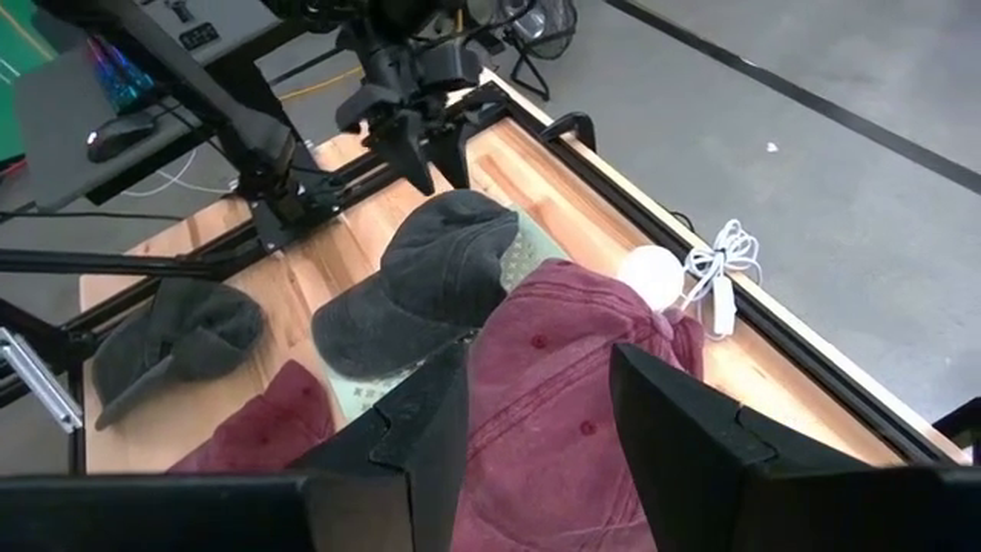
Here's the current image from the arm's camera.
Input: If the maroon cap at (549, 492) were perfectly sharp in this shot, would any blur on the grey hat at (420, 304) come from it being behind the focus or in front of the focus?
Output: Behind the focus.
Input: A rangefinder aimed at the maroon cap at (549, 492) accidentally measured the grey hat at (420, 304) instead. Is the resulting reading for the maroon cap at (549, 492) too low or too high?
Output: Too high.
